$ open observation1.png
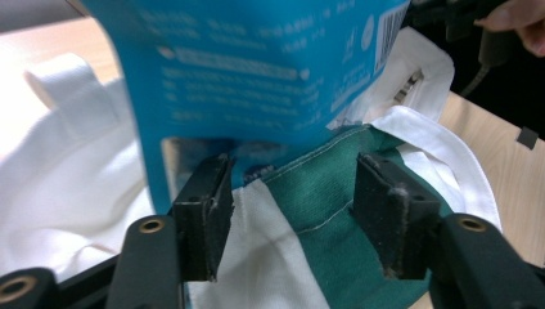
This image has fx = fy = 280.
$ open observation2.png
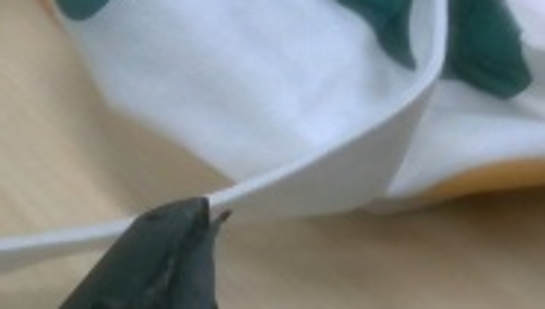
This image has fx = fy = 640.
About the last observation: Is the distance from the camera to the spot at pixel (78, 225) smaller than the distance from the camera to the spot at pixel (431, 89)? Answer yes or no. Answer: no
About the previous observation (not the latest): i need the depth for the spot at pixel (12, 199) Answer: 8.1 inches
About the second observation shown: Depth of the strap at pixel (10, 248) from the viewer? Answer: 7.4 inches
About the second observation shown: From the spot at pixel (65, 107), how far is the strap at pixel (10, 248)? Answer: 2.8 inches
